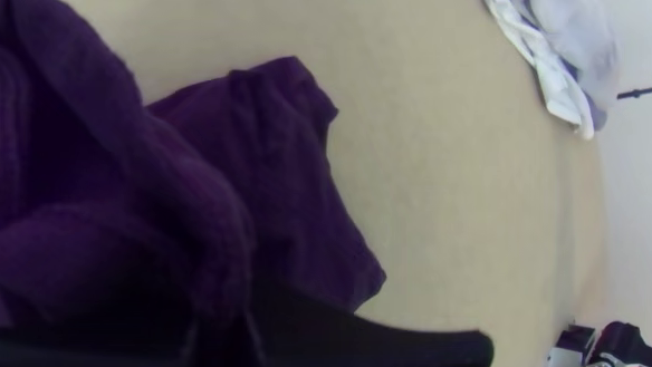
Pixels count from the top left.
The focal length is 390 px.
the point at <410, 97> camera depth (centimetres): 30.6
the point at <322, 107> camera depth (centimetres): 24.9
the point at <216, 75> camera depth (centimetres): 22.0
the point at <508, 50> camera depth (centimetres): 40.9
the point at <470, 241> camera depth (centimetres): 34.3
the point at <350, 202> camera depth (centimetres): 26.8
